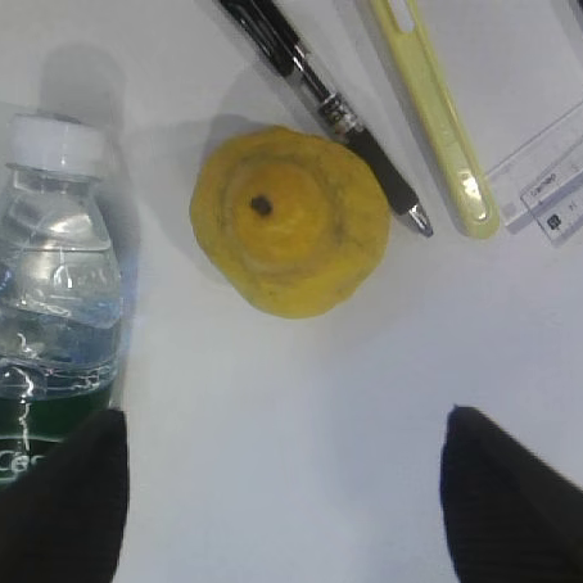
sideways and up-down end effector shift to the pear	right by 0.2 centimetres and up by 2.6 centimetres
